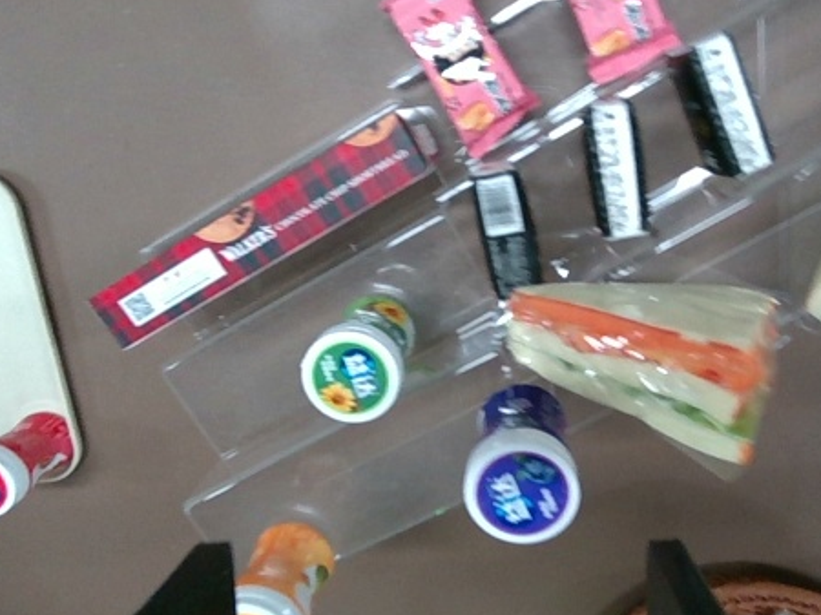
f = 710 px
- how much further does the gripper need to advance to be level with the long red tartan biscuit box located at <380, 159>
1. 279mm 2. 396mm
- 1
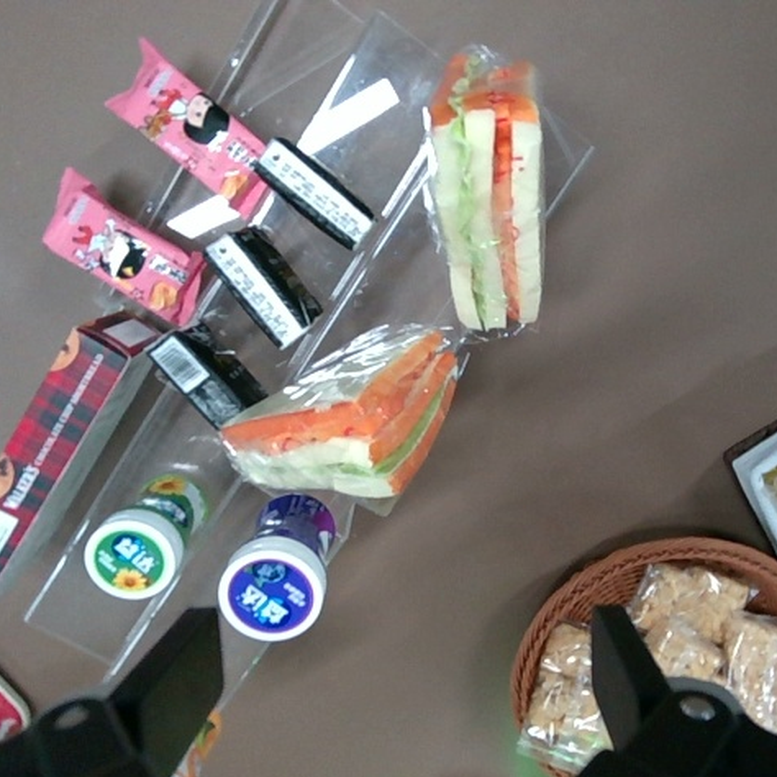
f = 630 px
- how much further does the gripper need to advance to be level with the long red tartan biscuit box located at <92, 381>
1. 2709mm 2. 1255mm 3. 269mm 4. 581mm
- 3
